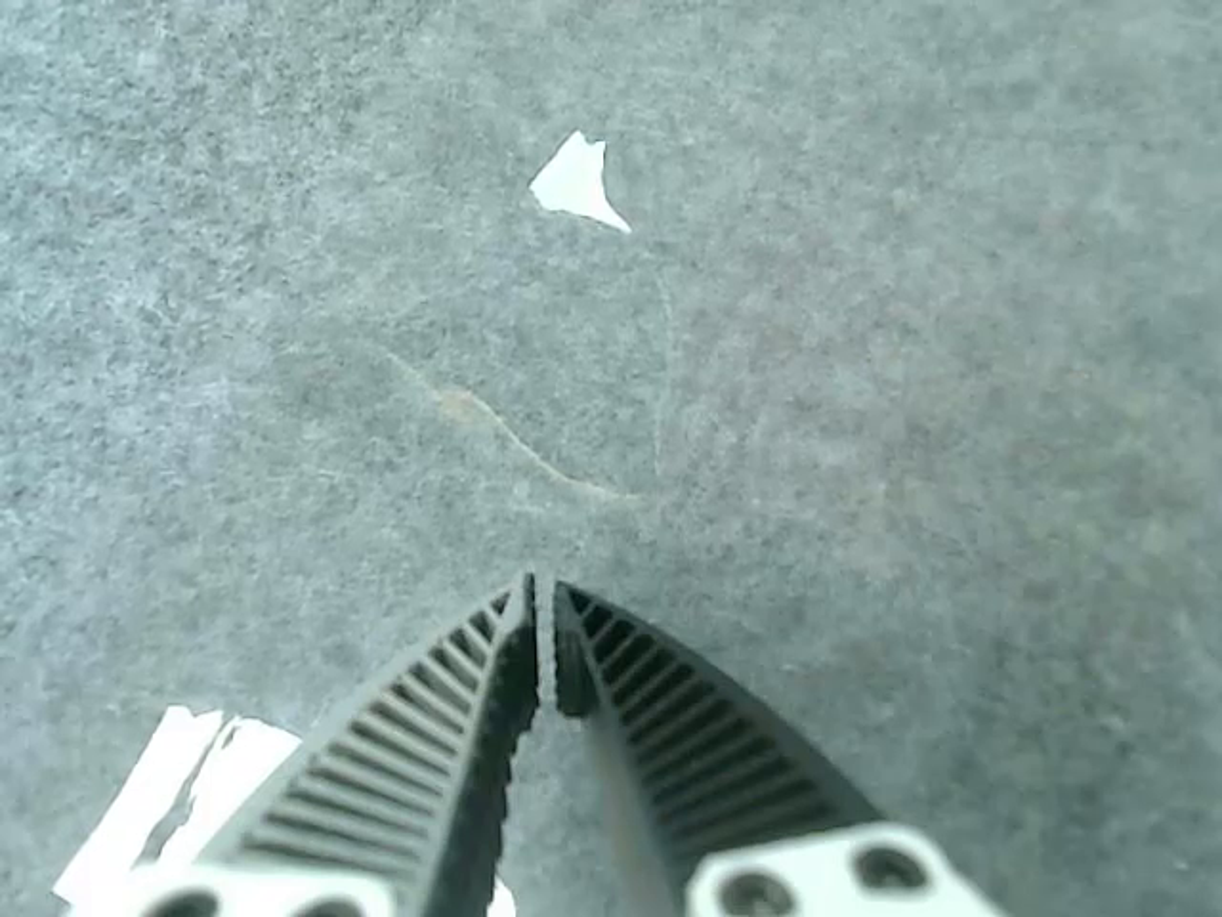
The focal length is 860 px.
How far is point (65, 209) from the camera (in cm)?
16.5
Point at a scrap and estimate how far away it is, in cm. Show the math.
Pixel: (575, 178)
Opposite edges: (578, 216), (599, 140)
Span in the image = √((599 - 578)² + (216 - 140)²) = 79 px
Real span ≈ 1.6 cm
Depth = focal length × real span / span in the image = 860 × 1.6 / 79 = 17.4 cm
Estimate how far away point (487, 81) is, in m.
0.168
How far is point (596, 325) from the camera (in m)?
0.157
